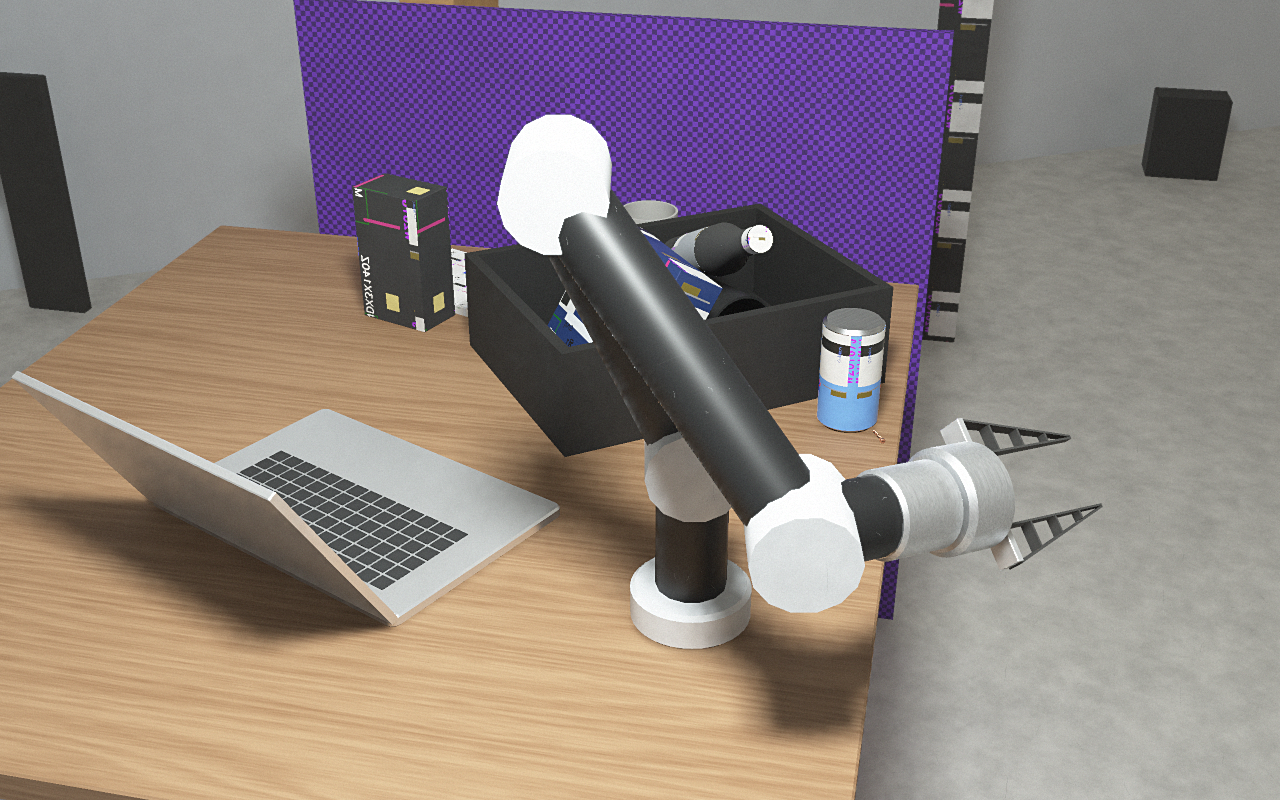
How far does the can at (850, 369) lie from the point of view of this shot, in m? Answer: about 1.48 m
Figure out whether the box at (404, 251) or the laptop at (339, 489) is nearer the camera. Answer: the laptop
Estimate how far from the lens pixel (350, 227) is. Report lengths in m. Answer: about 2.42 m
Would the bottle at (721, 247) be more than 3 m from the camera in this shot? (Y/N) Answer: N
